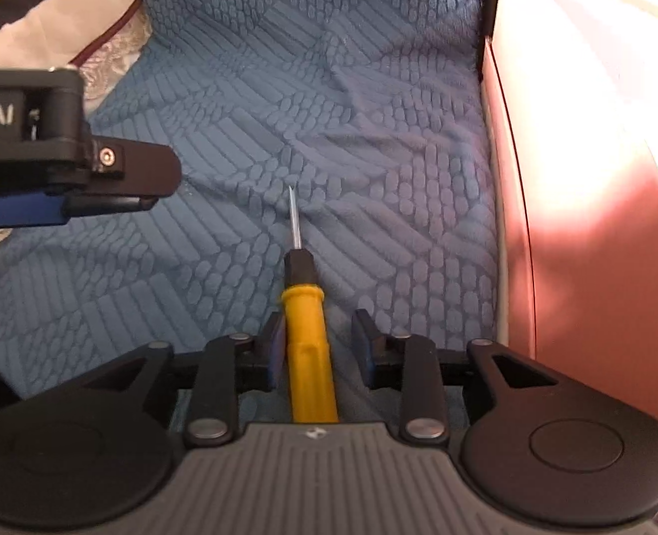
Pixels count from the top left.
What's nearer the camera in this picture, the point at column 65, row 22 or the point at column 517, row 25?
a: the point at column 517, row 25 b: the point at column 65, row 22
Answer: a
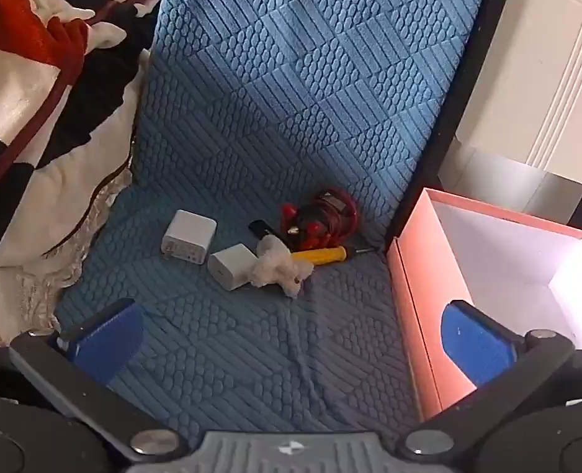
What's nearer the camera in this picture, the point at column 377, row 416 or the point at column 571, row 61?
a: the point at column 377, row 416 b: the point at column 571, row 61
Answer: a
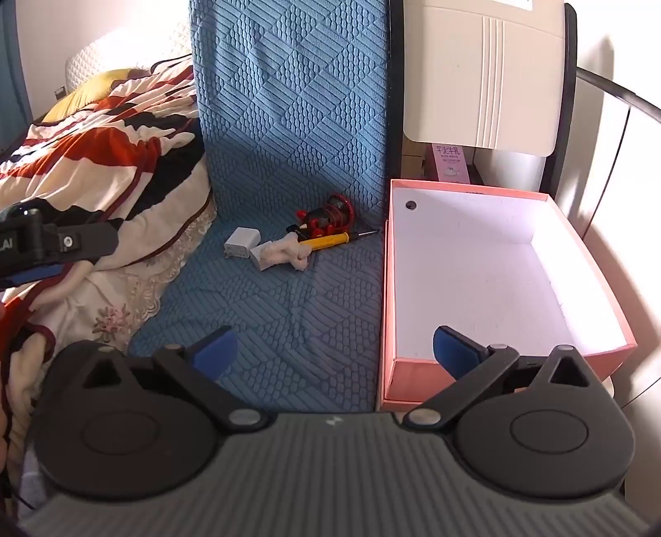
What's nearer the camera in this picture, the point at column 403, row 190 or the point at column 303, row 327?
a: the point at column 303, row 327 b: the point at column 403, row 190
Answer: a
